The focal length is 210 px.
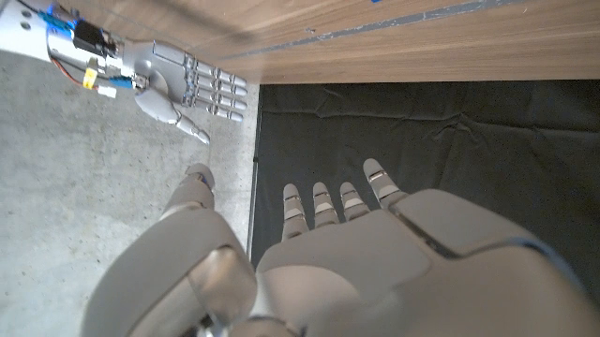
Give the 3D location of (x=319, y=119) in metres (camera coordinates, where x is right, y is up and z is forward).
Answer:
(0.084, 0.178, 0.738)

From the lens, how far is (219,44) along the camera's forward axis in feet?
1.770

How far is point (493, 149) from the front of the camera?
43.4 centimetres

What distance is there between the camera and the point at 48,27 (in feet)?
0.879

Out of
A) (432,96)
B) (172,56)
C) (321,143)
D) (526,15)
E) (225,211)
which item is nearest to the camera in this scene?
(526,15)

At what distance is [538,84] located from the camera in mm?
400

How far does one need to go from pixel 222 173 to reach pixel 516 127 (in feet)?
3.249

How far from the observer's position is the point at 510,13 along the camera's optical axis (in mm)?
238

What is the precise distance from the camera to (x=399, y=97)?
556 mm

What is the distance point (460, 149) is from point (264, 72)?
0.605 metres

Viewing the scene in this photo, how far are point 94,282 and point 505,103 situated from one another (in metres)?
1.297

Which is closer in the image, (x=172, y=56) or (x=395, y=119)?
(x=172, y=56)

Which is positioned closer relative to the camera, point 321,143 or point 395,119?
point 395,119

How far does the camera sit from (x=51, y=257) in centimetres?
66.5

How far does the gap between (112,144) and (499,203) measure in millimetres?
1076

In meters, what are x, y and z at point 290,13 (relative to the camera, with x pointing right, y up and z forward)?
(-0.009, 0.235, 0.333)

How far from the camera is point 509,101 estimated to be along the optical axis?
1.389ft

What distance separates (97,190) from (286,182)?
2.141ft

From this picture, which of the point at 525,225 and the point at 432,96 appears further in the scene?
the point at 432,96

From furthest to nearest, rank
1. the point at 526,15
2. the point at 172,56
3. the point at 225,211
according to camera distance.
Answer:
the point at 225,211 > the point at 172,56 > the point at 526,15

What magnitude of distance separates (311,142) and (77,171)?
0.763 metres

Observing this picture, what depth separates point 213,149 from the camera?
3.114ft

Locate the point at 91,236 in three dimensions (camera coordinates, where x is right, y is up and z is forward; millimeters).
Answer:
(-705, -198, 720)
